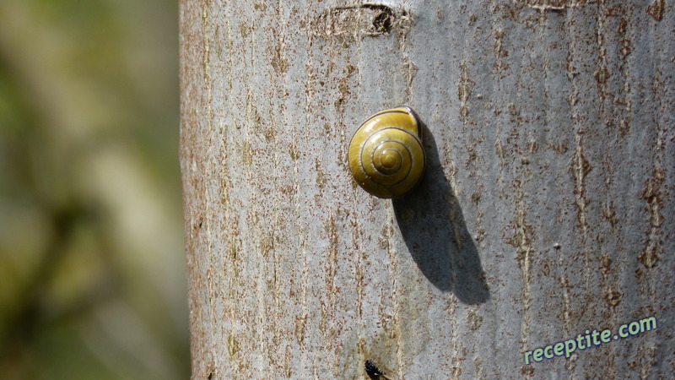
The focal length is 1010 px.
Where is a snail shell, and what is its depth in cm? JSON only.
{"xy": [388, 153], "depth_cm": 23.6}
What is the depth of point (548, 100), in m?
0.231
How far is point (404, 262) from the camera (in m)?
0.240
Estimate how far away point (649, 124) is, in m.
0.232
